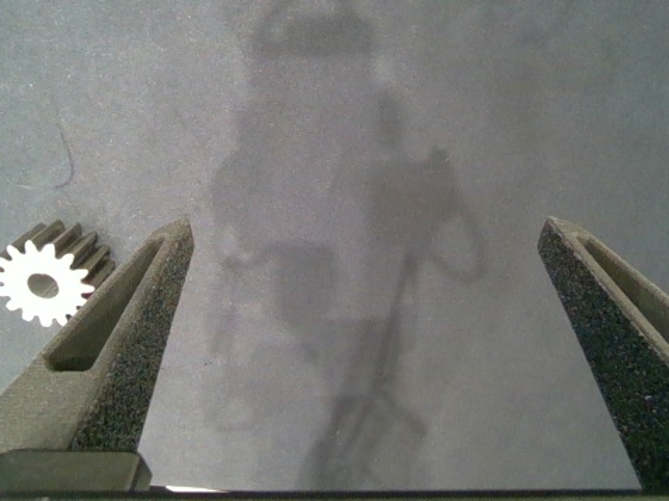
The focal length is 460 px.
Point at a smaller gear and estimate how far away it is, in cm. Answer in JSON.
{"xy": [55, 265], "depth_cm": 23.0}
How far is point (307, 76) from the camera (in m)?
0.227
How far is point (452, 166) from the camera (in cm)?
25.0
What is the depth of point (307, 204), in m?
0.255
